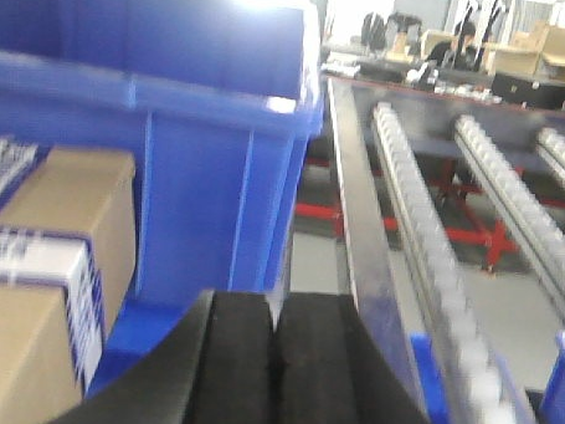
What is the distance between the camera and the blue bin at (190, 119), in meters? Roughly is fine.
0.39 m
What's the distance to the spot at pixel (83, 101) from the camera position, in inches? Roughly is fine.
15 in
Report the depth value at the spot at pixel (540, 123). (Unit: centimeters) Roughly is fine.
103 cm
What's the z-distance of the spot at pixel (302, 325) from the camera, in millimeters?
106 mm
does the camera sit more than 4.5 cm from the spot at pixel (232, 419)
yep
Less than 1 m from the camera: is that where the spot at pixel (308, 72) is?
yep
